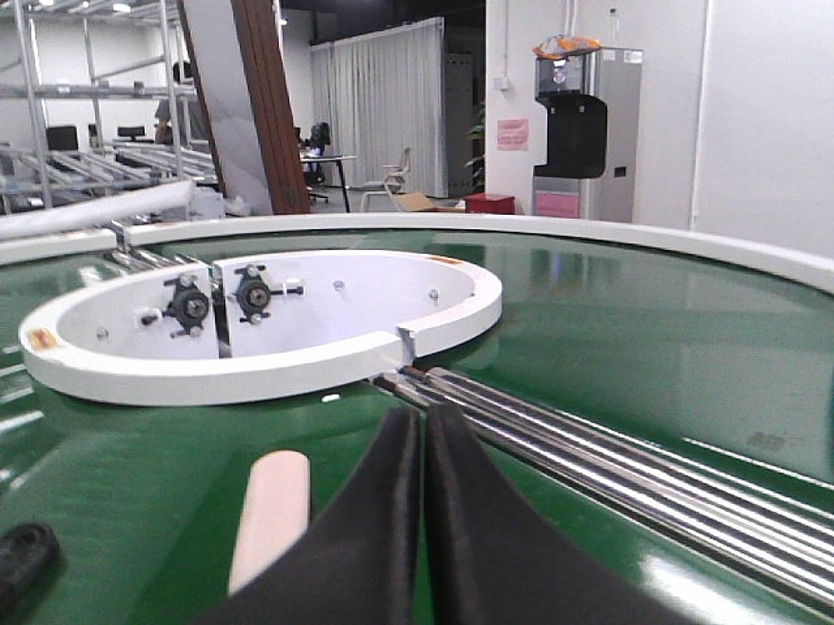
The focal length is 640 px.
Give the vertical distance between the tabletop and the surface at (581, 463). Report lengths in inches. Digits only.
0.0

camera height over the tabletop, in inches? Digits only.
10.6

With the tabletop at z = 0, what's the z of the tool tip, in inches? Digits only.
8.3

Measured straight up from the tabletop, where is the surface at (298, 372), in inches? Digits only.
1.2

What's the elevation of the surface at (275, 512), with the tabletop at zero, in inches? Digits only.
2.2

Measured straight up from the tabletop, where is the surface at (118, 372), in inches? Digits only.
1.5

